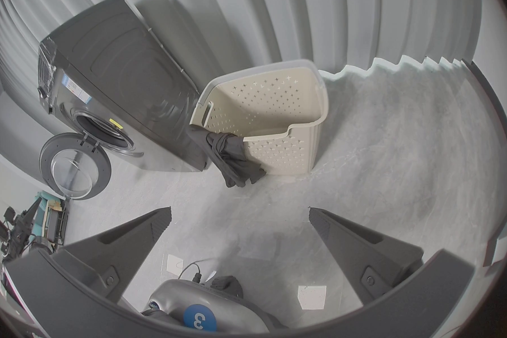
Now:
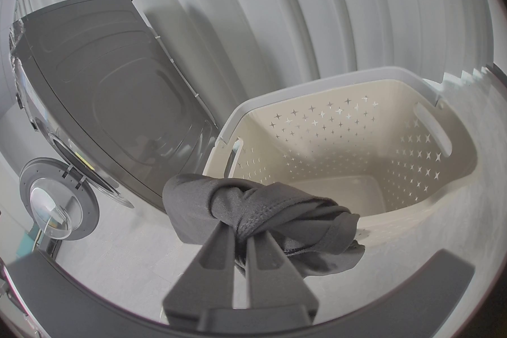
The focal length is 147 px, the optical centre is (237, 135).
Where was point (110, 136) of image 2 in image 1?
[133, 106]
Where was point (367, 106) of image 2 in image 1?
[290, 83]
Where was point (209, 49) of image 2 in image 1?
[190, 31]
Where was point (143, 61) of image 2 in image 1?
[143, 52]
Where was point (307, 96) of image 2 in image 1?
[251, 76]
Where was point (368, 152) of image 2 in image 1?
[298, 112]
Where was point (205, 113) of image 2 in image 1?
[189, 83]
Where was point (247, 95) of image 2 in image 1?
[220, 68]
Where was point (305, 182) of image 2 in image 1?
[261, 131]
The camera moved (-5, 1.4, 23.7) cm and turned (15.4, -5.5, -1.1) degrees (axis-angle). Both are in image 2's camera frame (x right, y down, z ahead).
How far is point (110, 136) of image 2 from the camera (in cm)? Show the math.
Match in image 1: (133, 106)
Lens distortion: too large to triangulate
Depth by eye ≈ 24.9 cm
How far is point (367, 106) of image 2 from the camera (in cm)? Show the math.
Match in image 1: (290, 83)
Lens distortion: too large to triangulate
Depth by eye ≈ 25.1 cm
